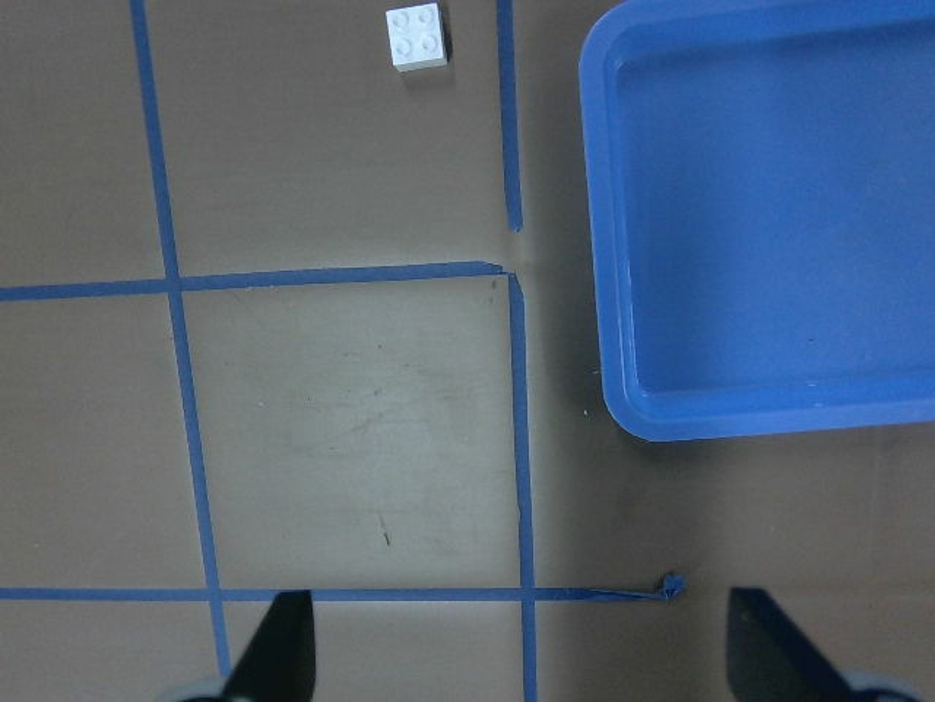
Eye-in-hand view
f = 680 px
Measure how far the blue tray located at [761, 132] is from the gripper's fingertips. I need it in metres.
0.369 m
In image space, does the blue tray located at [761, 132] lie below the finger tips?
no
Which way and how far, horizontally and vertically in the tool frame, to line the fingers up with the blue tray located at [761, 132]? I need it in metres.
0.167 m to the right; 0.165 m up
